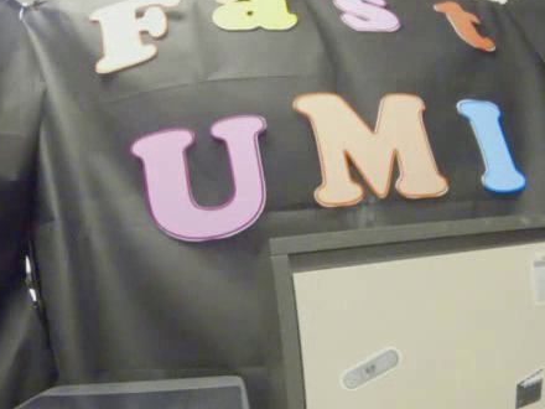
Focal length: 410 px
Determine whether the point at (x=254, y=357) is positioned at a distance of less than 190 mm from the camera. Reply YES or NO.

NO.

Determine whether the point at (x=209, y=295) is positioned at a distance of less than 280 mm from the camera. Reply YES or NO.

NO.

Determine whether the point at (x=186, y=258) is positioned at a distance of less than 230 mm from the camera. Reply YES or NO.

NO.

Determine whether the point at (x=84, y=304) is positioned at a distance of less than 200 mm from the camera. Reply YES or NO.

NO.

